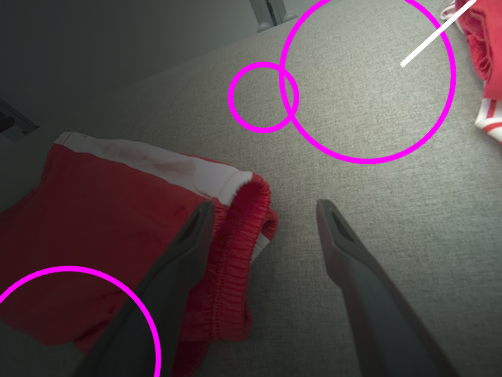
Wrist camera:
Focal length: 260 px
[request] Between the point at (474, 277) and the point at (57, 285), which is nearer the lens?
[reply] the point at (474, 277)
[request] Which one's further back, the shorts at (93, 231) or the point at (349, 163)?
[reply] the shorts at (93, 231)
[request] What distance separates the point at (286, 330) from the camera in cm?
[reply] 13.8cm
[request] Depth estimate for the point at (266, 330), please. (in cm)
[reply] 14.2cm
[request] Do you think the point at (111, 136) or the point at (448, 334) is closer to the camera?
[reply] the point at (448, 334)
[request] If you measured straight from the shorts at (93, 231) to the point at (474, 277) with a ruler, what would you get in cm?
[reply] 24.3cm
